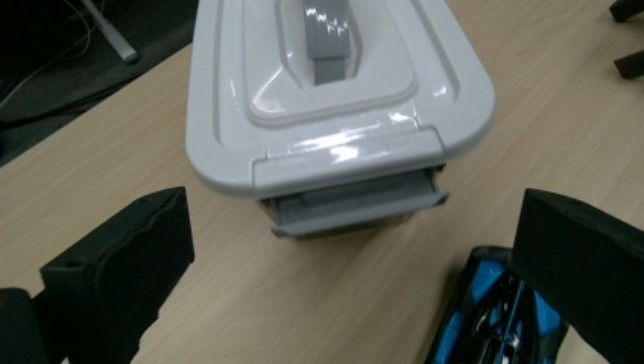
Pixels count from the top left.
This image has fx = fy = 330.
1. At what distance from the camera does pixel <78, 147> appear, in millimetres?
384 mm
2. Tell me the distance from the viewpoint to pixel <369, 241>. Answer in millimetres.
276 mm
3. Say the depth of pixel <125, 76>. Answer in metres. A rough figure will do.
1.51 m
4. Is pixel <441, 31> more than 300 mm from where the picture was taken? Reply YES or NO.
NO
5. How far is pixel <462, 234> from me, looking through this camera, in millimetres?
268 mm
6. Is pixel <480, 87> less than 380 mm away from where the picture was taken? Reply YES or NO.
YES
